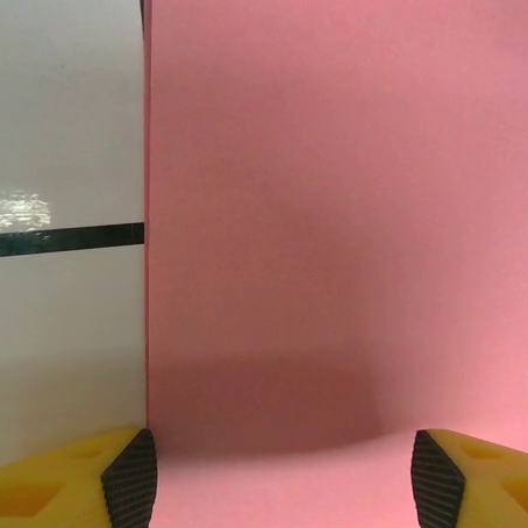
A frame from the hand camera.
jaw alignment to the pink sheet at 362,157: right: 1.6 cm / up: 5.3 cm
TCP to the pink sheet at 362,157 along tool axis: 2.8 cm
